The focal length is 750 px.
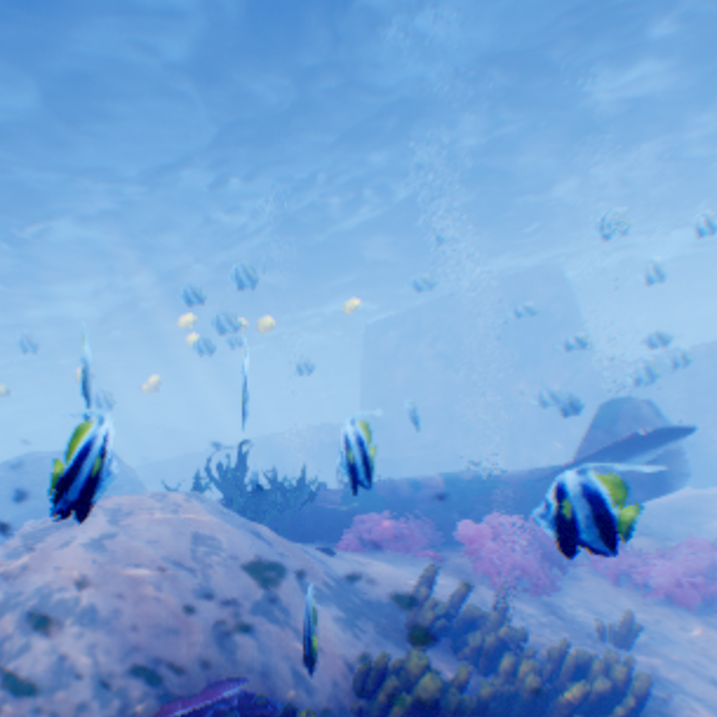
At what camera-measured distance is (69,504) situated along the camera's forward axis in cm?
247

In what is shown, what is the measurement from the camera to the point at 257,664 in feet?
21.1

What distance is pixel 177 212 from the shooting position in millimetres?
25053

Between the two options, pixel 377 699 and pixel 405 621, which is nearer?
pixel 377 699

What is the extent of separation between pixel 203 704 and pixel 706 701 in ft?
20.2

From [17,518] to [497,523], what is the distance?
46.5ft

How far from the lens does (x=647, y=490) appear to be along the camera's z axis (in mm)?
13871

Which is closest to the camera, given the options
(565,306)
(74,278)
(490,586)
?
(490,586)

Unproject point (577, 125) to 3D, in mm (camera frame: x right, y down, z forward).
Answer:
(6008, -6289, 24768)

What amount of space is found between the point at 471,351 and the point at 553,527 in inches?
1224

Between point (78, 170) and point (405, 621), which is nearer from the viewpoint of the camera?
point (405, 621)

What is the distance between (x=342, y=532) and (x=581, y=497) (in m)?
9.16

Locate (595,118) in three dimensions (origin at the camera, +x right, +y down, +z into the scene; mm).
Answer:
(6452, -6390, 24553)

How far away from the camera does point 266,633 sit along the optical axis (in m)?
6.81

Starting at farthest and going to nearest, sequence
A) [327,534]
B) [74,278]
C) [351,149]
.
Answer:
[74,278] → [351,149] → [327,534]

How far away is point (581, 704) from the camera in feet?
24.8

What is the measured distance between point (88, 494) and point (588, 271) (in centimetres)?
4413

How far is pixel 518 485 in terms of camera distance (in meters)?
13.2

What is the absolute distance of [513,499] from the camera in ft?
43.0

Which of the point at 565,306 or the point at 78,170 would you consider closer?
the point at 78,170

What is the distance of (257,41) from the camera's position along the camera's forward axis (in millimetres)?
17019

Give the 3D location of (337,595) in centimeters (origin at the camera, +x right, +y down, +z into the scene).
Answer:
(-24, 270, 822)

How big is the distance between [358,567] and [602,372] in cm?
2234
